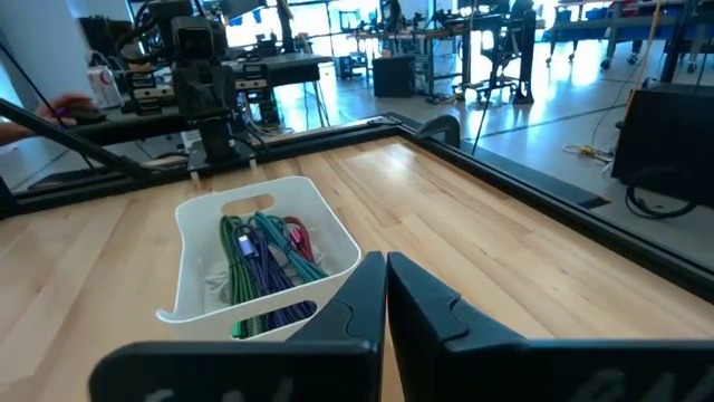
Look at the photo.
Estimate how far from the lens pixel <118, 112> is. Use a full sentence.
Looking through the camera, pixel <118, 112> is about 102.6 centimeters away.
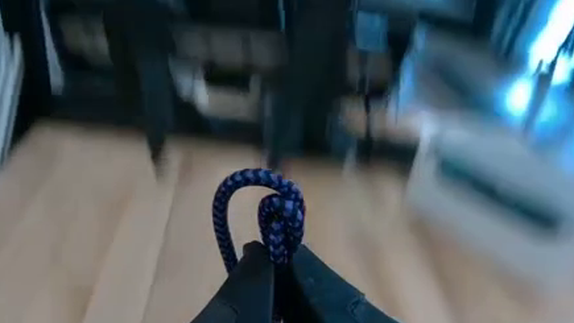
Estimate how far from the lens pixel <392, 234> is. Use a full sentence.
Looking through the camera, pixel <392, 234> is about 48.3 centimeters away.
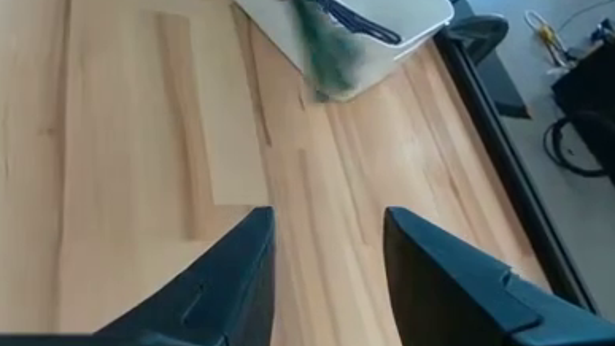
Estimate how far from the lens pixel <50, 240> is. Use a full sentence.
Looking through the camera, pixel <50, 240> is about 28.2 centimeters away.
